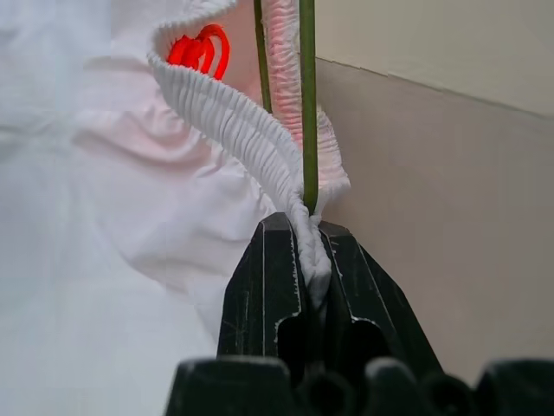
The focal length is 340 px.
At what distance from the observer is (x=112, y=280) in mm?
214

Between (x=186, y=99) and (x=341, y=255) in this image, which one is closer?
(x=341, y=255)

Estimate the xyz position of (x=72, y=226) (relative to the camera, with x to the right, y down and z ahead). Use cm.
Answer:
(-13.6, 1.3, 22.9)

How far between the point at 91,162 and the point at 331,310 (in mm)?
238

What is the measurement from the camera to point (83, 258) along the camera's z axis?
21.9 centimetres

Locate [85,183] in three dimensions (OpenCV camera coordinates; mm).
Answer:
(-134, -17, 241)

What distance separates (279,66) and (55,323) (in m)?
0.192

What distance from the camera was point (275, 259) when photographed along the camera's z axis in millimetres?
66

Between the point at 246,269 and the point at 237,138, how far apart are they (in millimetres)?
55

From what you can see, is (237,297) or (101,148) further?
(101,148)

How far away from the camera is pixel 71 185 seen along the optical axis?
0.240 meters

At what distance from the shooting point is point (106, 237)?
0.738 feet

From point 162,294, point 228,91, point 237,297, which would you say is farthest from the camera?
point 162,294

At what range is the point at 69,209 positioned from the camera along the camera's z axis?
0.766 ft

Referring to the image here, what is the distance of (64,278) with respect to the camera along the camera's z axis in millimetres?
213

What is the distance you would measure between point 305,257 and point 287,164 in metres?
0.035

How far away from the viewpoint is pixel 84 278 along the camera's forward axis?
0.214 meters

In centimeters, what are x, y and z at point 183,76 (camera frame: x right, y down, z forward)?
(-2.8, -4.1, 10.7)

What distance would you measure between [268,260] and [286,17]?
10.7 cm

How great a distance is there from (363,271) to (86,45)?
0.317m

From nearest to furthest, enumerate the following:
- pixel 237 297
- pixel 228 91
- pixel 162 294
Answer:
pixel 237 297
pixel 228 91
pixel 162 294

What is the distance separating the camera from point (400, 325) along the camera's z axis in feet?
0.193

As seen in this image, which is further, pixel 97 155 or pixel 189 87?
pixel 97 155
